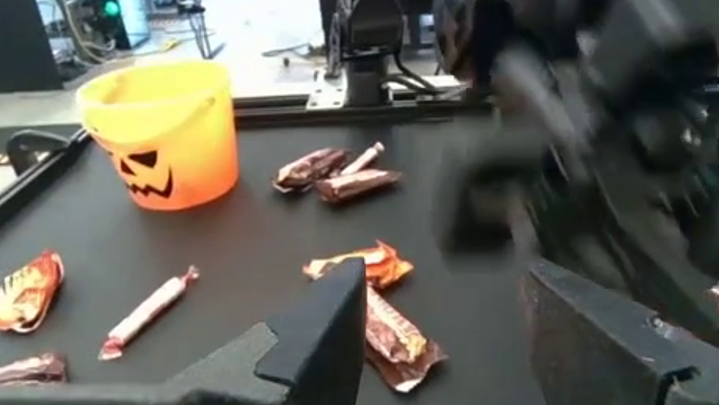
A grasp on the orange-red packet @ (x=30, y=288) requires a jaw opening of about 0.042 m.
